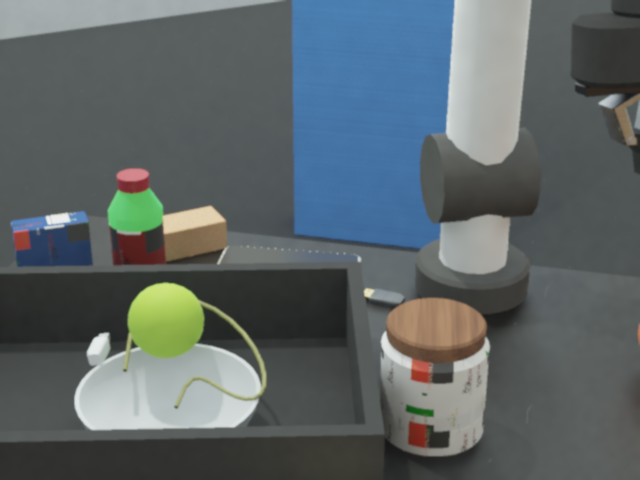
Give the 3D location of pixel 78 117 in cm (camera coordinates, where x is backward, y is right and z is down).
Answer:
(-329.9, -69.1, -35.1)

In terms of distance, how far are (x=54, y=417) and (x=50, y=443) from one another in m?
0.15

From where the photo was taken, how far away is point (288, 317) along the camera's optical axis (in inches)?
41.10

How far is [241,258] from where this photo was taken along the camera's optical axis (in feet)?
3.89

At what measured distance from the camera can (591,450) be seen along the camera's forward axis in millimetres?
909

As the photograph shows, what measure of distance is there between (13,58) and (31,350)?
9.650ft

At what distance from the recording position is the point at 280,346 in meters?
1.04

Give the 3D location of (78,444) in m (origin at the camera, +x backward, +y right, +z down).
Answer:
(-0.797, -0.167, 0.141)

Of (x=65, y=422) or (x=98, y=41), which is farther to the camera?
(x=98, y=41)

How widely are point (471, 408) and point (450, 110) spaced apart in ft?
0.97

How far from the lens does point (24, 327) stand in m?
1.04

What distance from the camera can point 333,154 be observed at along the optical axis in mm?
2505

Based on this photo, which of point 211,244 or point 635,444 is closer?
point 635,444

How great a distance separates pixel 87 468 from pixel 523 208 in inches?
18.84

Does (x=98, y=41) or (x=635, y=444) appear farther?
(x=98, y=41)

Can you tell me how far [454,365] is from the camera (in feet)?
2.83

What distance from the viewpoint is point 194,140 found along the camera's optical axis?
3.14 m
